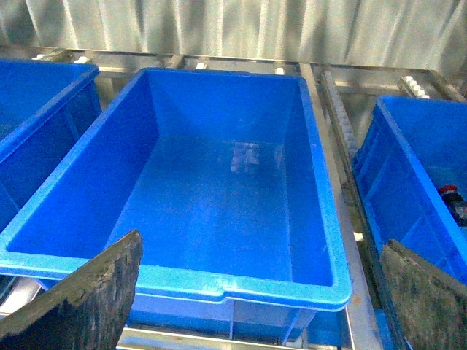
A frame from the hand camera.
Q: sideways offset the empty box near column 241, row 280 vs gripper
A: Left: 2 mm.
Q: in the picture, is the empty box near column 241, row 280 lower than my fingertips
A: Yes.
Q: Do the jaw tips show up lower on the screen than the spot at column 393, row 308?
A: No.
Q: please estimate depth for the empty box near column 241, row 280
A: 255 mm.
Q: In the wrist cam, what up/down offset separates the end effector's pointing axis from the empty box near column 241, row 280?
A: Down: 135 mm.
